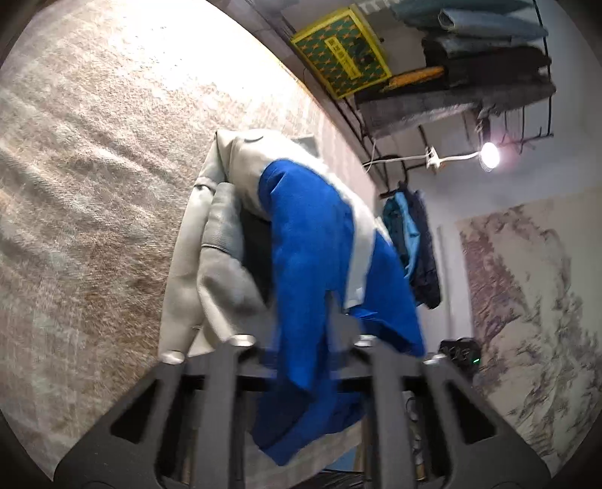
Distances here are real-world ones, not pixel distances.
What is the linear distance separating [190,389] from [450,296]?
1.39 m

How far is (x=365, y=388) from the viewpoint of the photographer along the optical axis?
2.68 inches

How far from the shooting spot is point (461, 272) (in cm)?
112.5

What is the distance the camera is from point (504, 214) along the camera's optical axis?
1.07 metres

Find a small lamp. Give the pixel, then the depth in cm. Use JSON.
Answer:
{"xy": [489, 158], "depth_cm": 76.8}

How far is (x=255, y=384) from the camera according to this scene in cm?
6.8

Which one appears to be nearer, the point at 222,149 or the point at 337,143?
the point at 222,149

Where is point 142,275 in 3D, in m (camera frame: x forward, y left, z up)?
(0.132, 0.109, -0.026)

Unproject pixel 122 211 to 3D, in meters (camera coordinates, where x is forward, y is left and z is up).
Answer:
(0.127, 0.125, 0.018)

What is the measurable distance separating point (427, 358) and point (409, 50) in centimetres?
132.1

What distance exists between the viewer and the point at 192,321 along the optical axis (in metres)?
0.15

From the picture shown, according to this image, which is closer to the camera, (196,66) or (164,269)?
(164,269)

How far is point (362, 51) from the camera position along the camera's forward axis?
0.67 m

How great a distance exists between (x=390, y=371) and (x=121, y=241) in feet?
0.55

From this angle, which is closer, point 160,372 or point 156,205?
point 160,372

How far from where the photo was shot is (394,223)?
64.2 centimetres

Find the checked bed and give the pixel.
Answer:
[94, 158]

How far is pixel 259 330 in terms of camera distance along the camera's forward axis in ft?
0.29

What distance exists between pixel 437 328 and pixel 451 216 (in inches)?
28.74
